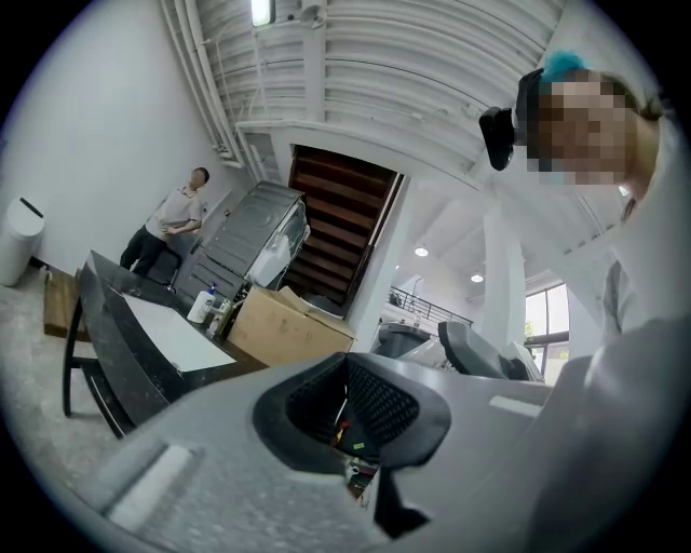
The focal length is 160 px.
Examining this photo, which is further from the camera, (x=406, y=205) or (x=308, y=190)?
(x=308, y=190)

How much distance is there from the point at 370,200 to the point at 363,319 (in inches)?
59.67

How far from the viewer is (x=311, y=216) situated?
2.24 m

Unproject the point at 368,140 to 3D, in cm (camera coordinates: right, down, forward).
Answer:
(22.1, -126.9, 127.9)

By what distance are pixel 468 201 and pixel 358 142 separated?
1260 mm

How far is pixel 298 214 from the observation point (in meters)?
1.39

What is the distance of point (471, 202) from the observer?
1363mm

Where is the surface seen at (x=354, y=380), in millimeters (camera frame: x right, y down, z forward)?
(6, 68, 94)

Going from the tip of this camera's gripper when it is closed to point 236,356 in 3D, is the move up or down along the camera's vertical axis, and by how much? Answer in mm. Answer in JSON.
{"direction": "down", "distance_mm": 278}

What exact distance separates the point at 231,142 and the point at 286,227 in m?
1.78

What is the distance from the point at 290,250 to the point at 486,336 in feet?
5.84

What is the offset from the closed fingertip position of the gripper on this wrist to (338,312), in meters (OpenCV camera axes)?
(-0.082, 0.354, 1.609)

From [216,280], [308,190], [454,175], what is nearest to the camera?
[216,280]

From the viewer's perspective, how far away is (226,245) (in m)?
1.08

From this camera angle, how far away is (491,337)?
861 millimetres

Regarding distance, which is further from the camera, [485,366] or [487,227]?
[487,227]

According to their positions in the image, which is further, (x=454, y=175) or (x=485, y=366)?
(x=454, y=175)

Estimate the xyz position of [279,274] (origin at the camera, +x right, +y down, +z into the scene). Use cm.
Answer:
(-60.1, 0.1, 141.6)

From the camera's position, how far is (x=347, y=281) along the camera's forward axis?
8.784 feet

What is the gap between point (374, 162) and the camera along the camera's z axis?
4.824 feet

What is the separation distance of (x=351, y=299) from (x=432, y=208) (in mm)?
1944

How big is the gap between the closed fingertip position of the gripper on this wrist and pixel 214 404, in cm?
9.0

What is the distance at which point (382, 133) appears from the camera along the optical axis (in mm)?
1276

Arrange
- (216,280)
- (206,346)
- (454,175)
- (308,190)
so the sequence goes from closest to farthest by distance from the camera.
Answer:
(206,346) < (216,280) < (454,175) < (308,190)

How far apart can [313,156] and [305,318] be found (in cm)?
201.9

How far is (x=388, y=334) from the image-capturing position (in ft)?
3.64

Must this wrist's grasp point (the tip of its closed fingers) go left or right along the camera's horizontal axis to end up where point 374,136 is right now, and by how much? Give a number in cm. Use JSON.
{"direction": "right", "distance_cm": 25.9}
